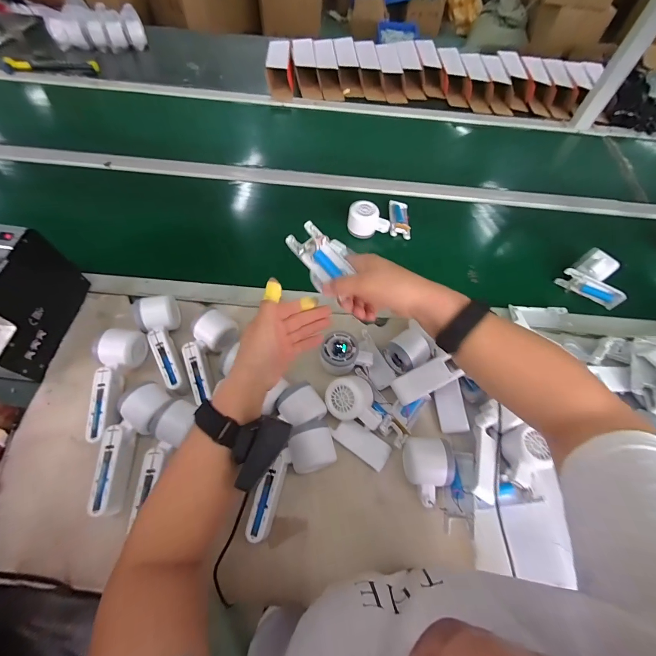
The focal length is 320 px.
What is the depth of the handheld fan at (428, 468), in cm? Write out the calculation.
Edge pixels: (428, 437), (428, 508)
Real size ≈ 9.4 cm
Size in the image = 508 - 437 = 71 px
Distance from the camera = focal length * real size / size in the image = 320 * 9.4 / 71 = 42.4 cm
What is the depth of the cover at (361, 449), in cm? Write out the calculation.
Edge pixels: (338, 425), (387, 461)
Real size ≈ 8.8 cm
Size in the image = sqrt((387 - 338)^2 + (461 - 425)^2) = 61 px
Distance from the camera = focal length * real size / size in the image = 320 * 8.8 / 61 = 46.2 cm
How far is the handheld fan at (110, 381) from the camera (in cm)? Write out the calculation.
Edge pixels: (139, 330), (88, 442)
Real size ≈ 18.0 cm
Size in the image = sqrt((139 - 88)^2 + (442 - 330)^2) = 123 px
Distance from the camera = focal length * real size / size in the image = 320 * 18.0 / 123 = 46.8 cm
